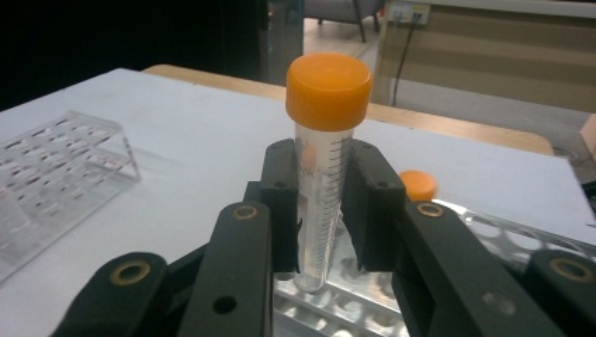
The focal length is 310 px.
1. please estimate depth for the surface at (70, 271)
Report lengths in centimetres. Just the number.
25.7
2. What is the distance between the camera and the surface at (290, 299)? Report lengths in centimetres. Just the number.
19.7
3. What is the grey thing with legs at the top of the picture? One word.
chair
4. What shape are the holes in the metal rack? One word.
round
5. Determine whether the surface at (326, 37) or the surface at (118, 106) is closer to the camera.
surface at (118, 106)
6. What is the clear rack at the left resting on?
a white table
